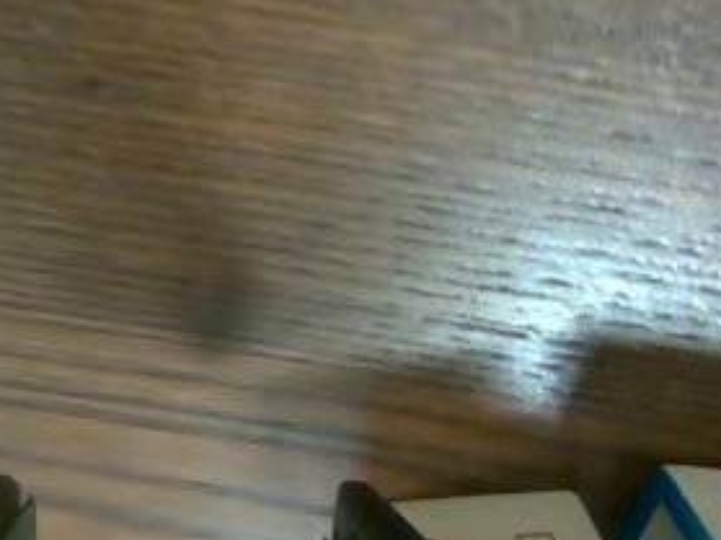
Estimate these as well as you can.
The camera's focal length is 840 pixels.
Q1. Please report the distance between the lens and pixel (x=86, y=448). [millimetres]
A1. 113

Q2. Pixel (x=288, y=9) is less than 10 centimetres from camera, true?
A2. yes

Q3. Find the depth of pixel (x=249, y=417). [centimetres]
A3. 11.4

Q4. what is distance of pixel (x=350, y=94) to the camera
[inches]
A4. 3.6

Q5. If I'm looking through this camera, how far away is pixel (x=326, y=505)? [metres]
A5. 0.125

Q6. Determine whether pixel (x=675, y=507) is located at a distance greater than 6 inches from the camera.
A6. no

